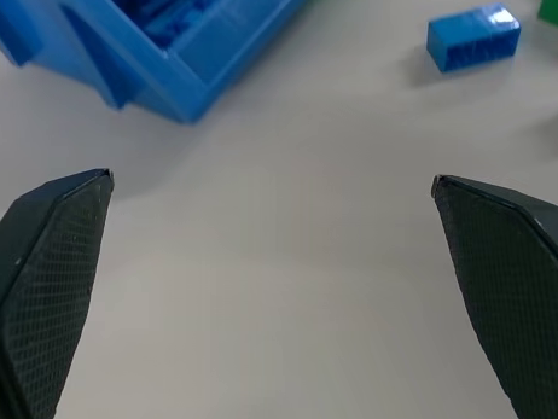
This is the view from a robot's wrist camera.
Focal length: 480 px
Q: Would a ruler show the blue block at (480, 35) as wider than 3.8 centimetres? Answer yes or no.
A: No.
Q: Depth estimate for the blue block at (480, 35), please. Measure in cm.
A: 19.6 centimetres.
